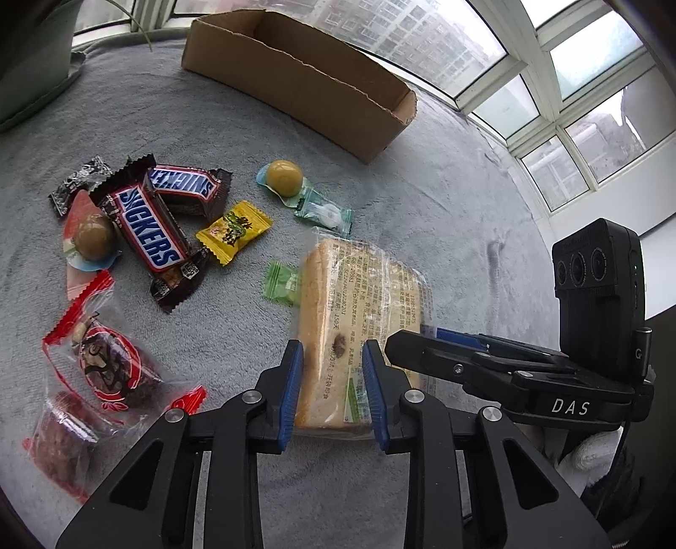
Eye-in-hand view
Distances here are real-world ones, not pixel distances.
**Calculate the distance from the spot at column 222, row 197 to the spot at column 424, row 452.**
16.6 cm

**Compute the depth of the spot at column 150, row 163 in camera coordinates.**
10.3 cm

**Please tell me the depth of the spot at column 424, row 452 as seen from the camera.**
5.3 cm

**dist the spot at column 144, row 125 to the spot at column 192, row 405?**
20.5 cm

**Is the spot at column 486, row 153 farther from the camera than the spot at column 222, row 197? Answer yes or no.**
yes

